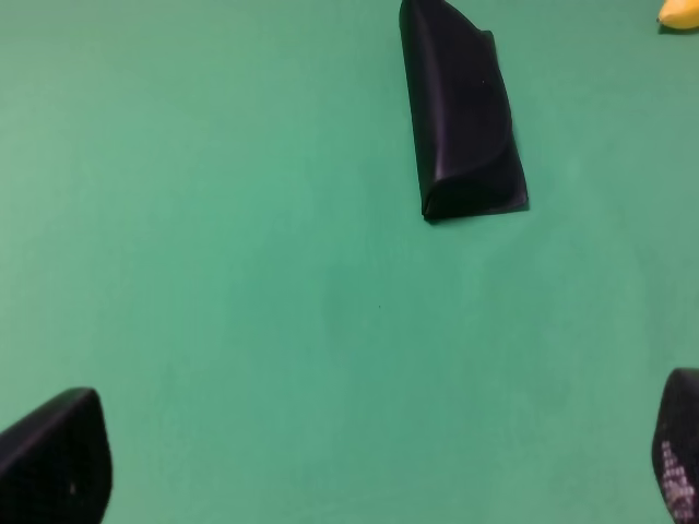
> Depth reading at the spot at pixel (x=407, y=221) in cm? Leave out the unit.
41.2
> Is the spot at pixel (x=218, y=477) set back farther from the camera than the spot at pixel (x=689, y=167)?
No.
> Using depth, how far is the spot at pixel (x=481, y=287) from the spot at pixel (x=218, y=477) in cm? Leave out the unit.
18.0
